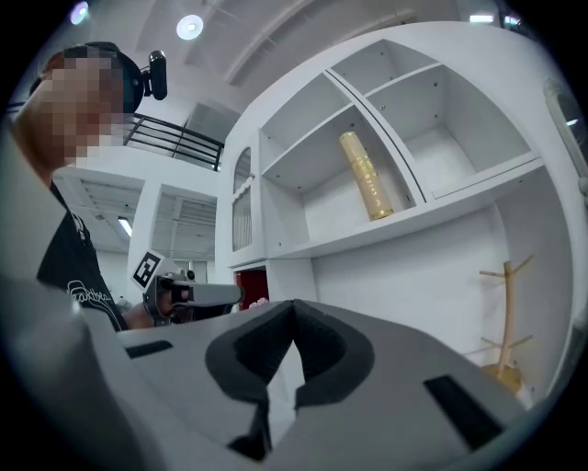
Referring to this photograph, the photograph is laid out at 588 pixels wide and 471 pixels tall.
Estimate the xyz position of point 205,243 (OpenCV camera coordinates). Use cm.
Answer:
(-289.0, 31.9, 404.8)

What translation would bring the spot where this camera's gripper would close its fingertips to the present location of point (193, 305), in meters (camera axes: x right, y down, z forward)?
(-0.143, 0.054, 0.059)

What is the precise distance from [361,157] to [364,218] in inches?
10.16

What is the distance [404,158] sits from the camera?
193 millimetres

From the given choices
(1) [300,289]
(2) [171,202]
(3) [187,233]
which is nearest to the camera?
(1) [300,289]

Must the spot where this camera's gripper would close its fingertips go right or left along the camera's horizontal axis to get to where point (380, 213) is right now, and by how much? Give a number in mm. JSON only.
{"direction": "right", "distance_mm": 162}

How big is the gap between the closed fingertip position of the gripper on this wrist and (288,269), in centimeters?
37.3

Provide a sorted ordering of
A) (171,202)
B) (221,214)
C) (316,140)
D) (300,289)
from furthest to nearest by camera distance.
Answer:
1. (171,202)
2. (221,214)
3. (300,289)
4. (316,140)

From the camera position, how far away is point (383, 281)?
1.279 feet

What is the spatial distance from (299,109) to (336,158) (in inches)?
12.86

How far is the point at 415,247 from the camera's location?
0.338 m

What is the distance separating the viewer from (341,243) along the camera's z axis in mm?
321

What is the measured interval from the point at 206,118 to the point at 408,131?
3.793 metres

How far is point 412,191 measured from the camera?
184 mm

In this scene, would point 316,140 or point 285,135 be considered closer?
point 316,140

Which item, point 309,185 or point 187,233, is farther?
point 187,233

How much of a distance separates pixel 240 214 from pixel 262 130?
0.445m

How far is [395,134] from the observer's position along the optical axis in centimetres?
20.3

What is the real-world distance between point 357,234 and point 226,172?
6.473ft

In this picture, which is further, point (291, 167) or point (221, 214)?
point (221, 214)

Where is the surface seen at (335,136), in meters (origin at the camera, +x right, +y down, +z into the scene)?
(0.127, -0.299, 0.369)

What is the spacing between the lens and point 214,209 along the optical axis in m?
2.209

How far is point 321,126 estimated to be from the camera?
333 millimetres

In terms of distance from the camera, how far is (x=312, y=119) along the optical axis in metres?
0.565

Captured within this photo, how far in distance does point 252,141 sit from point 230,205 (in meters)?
0.340

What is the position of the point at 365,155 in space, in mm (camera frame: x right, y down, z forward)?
(149, -163, 252)

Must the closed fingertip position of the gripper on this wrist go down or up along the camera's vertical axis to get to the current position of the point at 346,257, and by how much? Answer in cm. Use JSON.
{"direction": "down", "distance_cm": 3.4}
